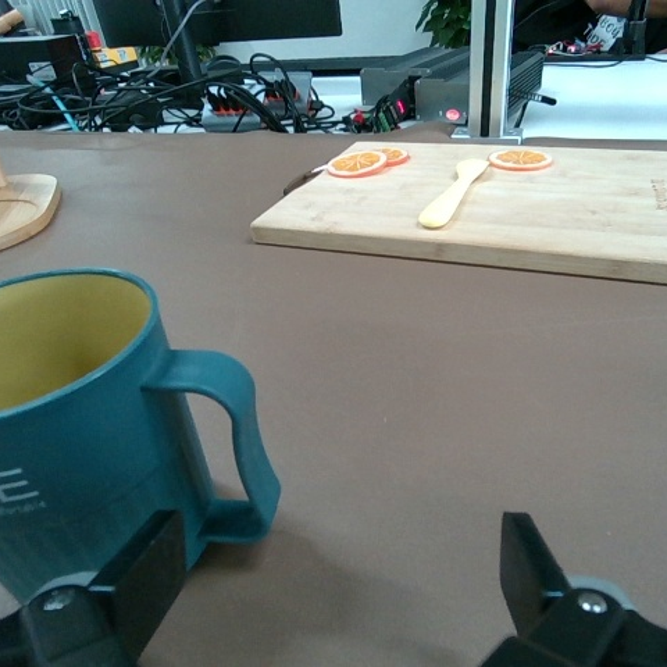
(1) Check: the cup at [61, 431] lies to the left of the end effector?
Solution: Yes.
